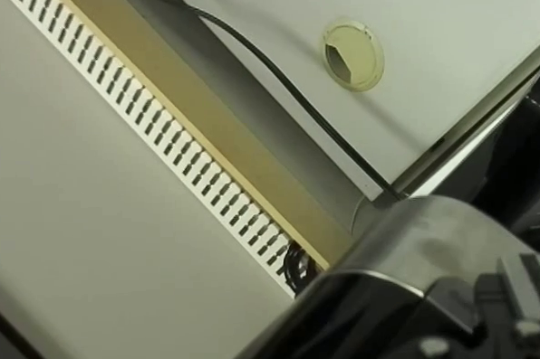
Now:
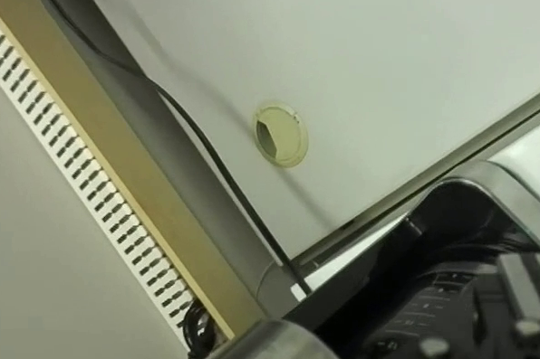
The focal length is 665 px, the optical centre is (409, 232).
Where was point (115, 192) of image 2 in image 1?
[191, 141]
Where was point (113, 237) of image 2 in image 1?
[196, 189]
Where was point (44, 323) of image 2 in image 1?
[144, 287]
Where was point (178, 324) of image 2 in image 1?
[278, 270]
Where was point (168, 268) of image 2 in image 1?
[258, 213]
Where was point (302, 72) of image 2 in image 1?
out of view
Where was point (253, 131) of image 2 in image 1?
[322, 57]
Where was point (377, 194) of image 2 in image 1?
[468, 104]
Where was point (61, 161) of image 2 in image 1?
[132, 118]
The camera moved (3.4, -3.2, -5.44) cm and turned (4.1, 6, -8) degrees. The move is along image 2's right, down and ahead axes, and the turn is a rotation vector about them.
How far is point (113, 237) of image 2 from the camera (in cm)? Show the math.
In image 1: (196, 189)
Lens distortion: small
Without the rotation = (196, 189) rotated by (-4.1, -6, 8) degrees = (123, 201)
Disparity in y = 201 - 237 = -36 px
Pixels from centre = 201 - 232 = -31 px
Depth = (focal length * move down - pixels from centre * move ahead) / disparity = (665 * (-3.2) - (-31) * (-5.44)) / (-36) = (-2128 - 168.64) / (-36) = -2296.64 / (-36) = 63.8 cm
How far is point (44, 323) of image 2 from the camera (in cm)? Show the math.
In image 1: (144, 287)
Lens distortion: small
Without the rotation = (144, 287) rotated by (-4.1, -6, 8) degrees = (49, 294)
Disparity in y = 294 - 323 = -29 px
Pixels from centre = 294 - 232 = 62 px
Depth = (focal length * move down - pixels from centre * move ahead) / disparity = (665 * (-3.2) - 62 * (-5.44)) / (-29) = (-2128 - (-337.28)) / (-29) = -1790.72 / (-29) = 61.7 cm
